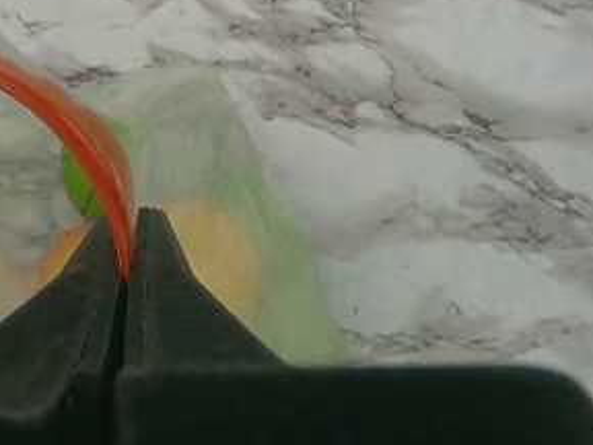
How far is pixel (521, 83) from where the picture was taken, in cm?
approximately 41.8 cm

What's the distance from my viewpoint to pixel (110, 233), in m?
approximately 0.127 m

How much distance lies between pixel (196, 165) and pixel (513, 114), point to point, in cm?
approximately 15.8 cm

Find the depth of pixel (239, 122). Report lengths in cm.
approximately 40.7 cm

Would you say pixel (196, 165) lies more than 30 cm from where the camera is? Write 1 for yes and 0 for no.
1

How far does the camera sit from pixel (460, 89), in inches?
approximately 16.4 in

